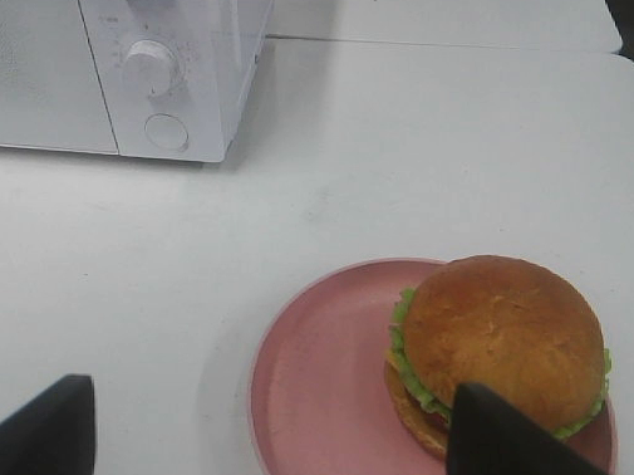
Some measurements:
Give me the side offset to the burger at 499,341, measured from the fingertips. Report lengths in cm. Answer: To line the gripper up with the burger at 499,341, it needs to move 11.1cm to the right.
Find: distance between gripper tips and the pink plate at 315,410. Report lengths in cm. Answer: The pink plate at 315,410 sits 27.6cm from the gripper's fingertips.
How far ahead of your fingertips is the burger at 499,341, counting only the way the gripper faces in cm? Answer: The gripper's remaining advance to be level with the burger at 499,341 is 16.9cm.
